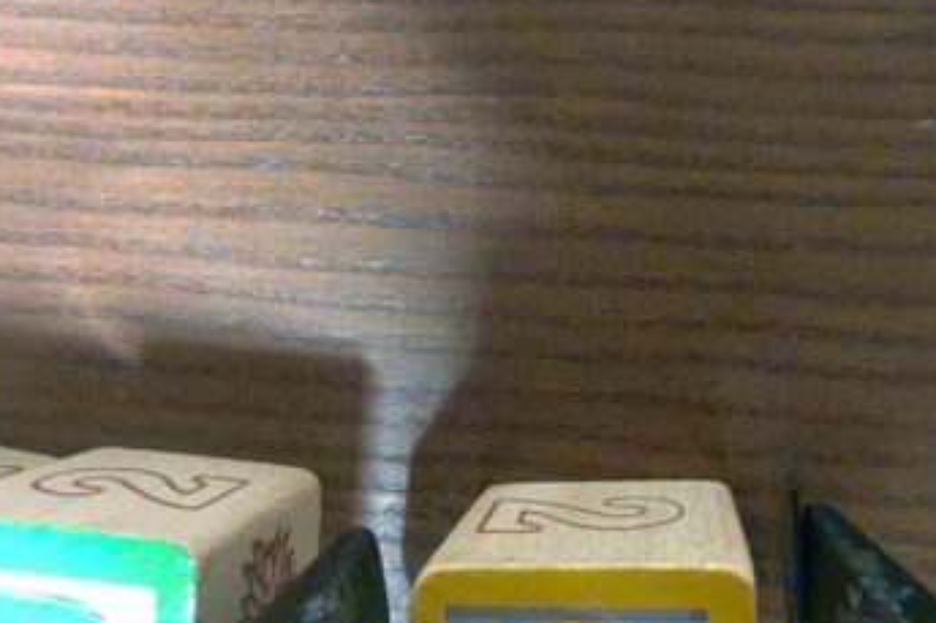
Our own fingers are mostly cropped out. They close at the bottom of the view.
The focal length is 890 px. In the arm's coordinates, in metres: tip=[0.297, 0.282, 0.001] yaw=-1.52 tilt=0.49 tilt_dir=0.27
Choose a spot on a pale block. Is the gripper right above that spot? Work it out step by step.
Pale block: at (85, 578)
Going straight down, the gripper lands at: (569, 603)
Offset right in the image ≈ -0.042 m
Offset up in the image ≈ 0.008 m
Image right, in the arm's axes = (cos(yaw), sin(yaw)) = (cos(-1.52), sin(-1.52)) = (0.051, -0.999)
Image up, in the arm's axes = (-sin(yaw), cos(yaw)) = (0.999, 0.051)
Move = offset right * image right + offset up * image up = -0.042 * (0.051, -0.999) + 0.008 * (0.999, 0.051) = (0.006, 0.042) m
New position = tip + move = (0.297, 0.282) + (0.006, 0.042) = (0.303, 0.324) m
Distance to move = sqrt(0.006^2 + 0.042^2) = 0.042 m
Lined up (within 0.02 m)? 0.042 >= 0.02, so no
